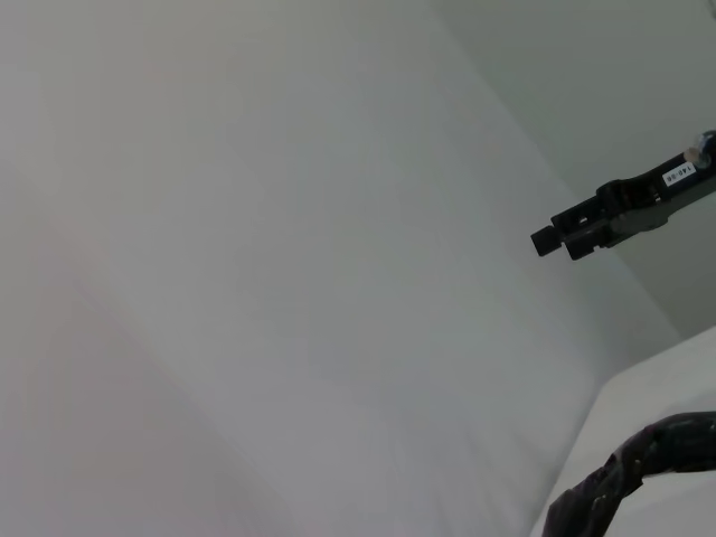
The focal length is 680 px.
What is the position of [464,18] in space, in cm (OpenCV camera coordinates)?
(16.4, -36.3, 98.5)

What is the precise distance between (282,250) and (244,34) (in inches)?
8.73

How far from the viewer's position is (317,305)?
0.543m

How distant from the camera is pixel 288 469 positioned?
450mm

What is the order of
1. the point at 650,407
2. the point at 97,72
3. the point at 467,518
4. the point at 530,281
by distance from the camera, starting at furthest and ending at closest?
the point at 530,281
the point at 650,407
the point at 467,518
the point at 97,72

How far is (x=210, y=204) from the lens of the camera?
0.505 m

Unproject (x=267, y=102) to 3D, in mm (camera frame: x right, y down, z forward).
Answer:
(-74, -151, 610)

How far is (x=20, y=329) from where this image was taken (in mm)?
370

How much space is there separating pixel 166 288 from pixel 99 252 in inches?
1.86

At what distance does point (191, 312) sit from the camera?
1.474ft

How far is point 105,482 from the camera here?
1.212 feet

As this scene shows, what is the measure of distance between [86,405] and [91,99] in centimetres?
21.4

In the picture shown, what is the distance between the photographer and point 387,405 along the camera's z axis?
1.810 feet

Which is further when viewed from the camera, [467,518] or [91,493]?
[467,518]

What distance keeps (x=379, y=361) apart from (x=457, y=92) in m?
0.484

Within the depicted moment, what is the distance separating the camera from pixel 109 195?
1.457ft

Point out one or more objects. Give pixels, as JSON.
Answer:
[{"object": "dark cable", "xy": [638, 471]}]

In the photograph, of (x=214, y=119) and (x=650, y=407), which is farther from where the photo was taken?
(x=650, y=407)
